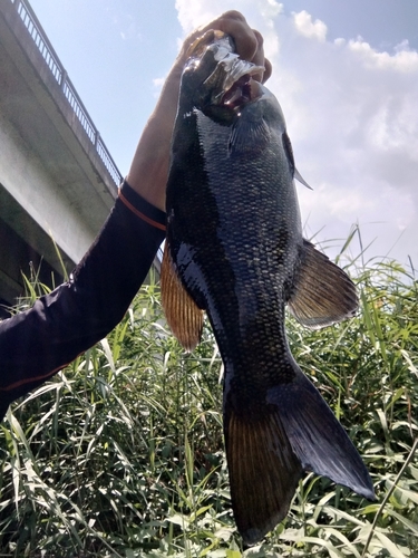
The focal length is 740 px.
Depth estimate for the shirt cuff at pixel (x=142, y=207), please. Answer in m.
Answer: about 0.915 m
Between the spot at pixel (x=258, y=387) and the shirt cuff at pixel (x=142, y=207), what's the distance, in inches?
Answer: about 12.1 in
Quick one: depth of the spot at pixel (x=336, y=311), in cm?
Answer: about 77.2 cm
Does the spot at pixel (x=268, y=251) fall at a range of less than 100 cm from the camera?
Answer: yes
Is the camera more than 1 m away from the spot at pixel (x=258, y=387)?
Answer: no
